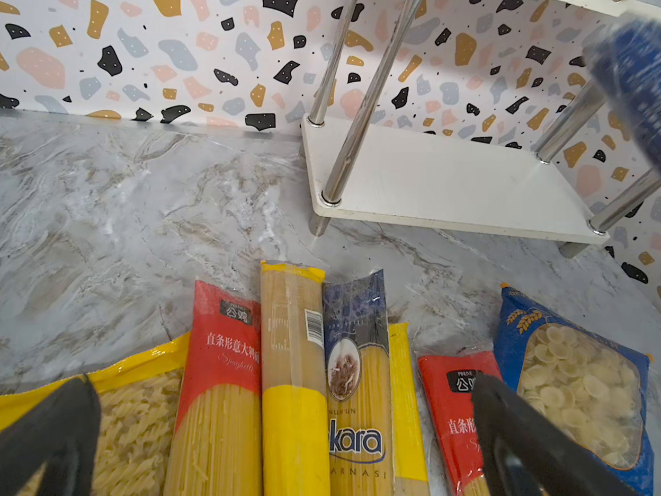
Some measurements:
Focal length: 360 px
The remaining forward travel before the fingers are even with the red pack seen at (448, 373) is 0.207 meters.
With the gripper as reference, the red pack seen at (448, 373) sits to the right.
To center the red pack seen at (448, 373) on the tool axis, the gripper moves 0.171 meters right and 0.246 meters down.
